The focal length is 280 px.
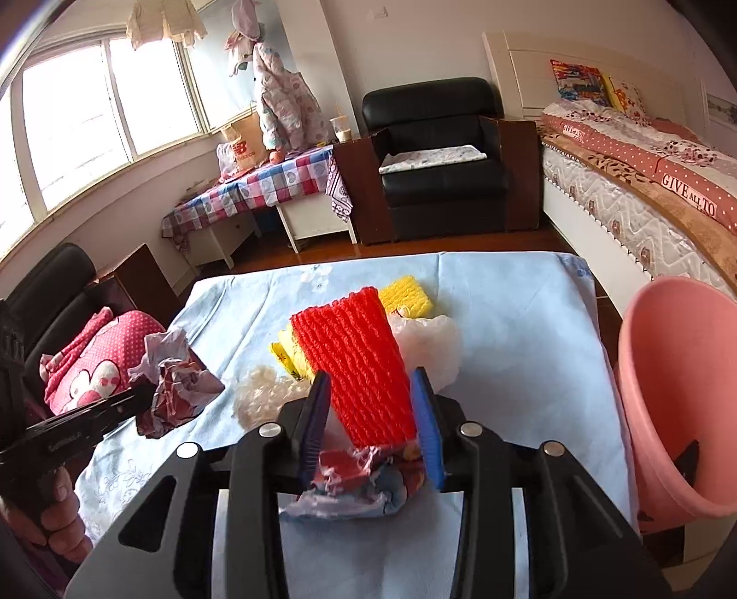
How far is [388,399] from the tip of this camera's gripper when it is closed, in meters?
0.02

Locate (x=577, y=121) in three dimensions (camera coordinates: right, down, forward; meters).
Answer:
(0.814, -0.715, 0.712)

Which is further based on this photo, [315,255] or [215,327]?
[315,255]

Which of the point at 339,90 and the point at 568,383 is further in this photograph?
the point at 339,90

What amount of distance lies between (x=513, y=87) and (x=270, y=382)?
6.282ft

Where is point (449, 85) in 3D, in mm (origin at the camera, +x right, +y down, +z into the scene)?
(474, -1298, 1269)

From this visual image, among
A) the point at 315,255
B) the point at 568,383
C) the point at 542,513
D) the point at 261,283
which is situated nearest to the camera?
the point at 542,513

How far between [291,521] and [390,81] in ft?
6.66

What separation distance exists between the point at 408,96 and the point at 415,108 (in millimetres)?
92

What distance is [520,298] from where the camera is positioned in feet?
0.77

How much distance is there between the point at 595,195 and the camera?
63.5 cm

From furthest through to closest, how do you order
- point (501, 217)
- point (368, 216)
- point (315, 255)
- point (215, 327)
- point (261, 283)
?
point (315, 255) > point (368, 216) > point (501, 217) > point (261, 283) > point (215, 327)

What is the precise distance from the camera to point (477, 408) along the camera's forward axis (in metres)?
0.17

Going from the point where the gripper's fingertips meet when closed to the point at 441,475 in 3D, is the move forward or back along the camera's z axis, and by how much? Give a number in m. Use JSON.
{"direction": "back", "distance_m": 0.064}

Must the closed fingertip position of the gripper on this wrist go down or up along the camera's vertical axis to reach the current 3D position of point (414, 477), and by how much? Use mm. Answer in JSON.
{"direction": "down", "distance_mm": 66}

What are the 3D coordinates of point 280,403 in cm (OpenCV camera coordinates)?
(-5.5, 6.1, 16.0)

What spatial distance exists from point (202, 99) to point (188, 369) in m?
2.62

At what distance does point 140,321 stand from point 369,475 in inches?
39.21

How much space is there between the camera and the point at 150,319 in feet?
2.55

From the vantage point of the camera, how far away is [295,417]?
0.290 feet

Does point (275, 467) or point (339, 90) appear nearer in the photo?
point (275, 467)

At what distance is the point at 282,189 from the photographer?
52.01 inches

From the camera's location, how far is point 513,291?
0.792 ft

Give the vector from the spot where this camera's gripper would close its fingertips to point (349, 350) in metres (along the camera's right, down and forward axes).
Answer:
(-0.011, -0.013, 0.012)

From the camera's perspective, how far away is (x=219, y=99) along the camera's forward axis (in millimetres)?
1616

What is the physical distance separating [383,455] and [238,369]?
187mm

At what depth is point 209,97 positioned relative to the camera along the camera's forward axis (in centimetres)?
160.2
